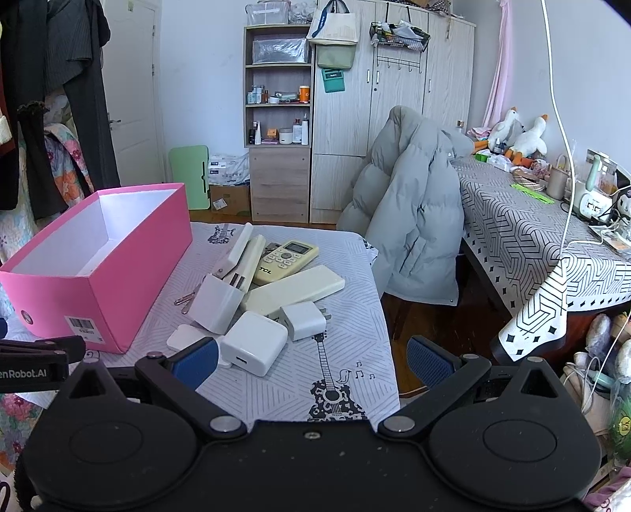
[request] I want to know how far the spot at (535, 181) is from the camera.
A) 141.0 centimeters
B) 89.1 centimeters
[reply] B
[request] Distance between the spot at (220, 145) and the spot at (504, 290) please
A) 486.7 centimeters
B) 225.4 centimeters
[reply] B
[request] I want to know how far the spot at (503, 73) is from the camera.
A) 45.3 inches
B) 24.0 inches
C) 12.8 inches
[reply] A
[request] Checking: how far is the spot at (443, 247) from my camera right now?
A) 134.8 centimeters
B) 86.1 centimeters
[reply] B
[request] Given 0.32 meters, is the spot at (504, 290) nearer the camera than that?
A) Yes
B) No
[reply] B
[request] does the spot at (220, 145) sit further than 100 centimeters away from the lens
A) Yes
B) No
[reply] A
